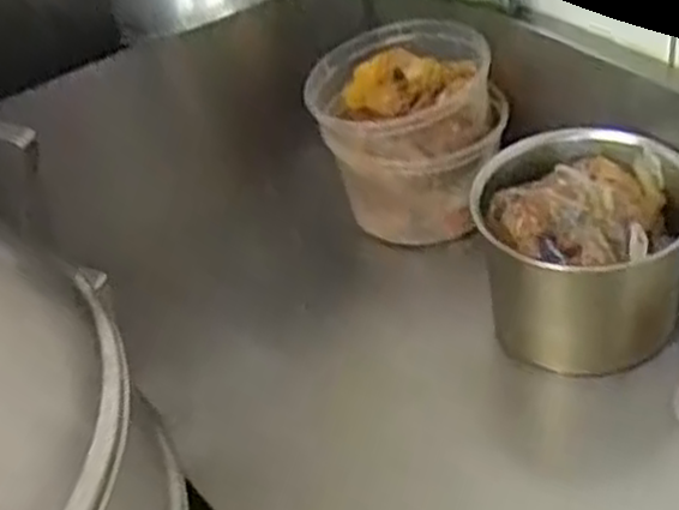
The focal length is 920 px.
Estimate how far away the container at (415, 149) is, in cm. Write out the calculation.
Edge pixels: (410, 19), (410, 247)
Physical size ≈ 18.6 cm
Apparent size = 247 - 19 = 228 px
Depth = focal length * physical size / apparent size = 920 * 18.6 / 228 = 75.1 cm
